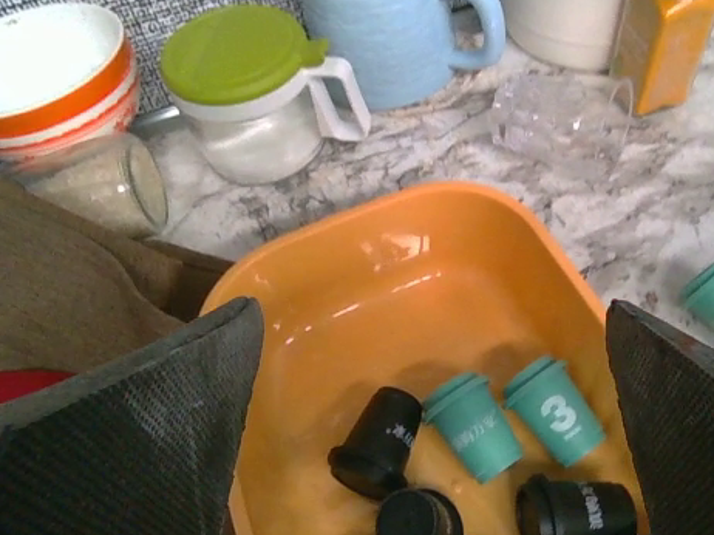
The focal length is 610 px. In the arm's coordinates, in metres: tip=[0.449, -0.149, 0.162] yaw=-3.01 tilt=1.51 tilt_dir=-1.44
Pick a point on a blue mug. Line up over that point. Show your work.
Blue mug: at (385, 20)
Going straight down, the gripper lands at: (440, 480)
Error right in the picture ≈ -0.029 m
Error up in the picture ≈ 0.248 m
Picture right, in the arm's axes = (cos(yaw), sin(yaw)) = (cos(-3.01), sin(-3.01)) = (-0.991, -0.131)
Picture up, in the arm's axes = (-sin(yaw), cos(yaw)) = (0.131, -0.991)
Move = error right · picture right + error up · picture up = -0.029 · (-0.991, -0.131) + 0.248 · (0.131, -0.991) = (0.061, -0.242) m
Goal = tip + move = (0.449, -0.149) + (0.061, -0.242) = (0.510, -0.391) m
Length of the move = √(0.061² + (-0.242)²) = 0.250 m
Lined up to begin with (within 0.02 m)? 0.250 ≥ 0.02, so no
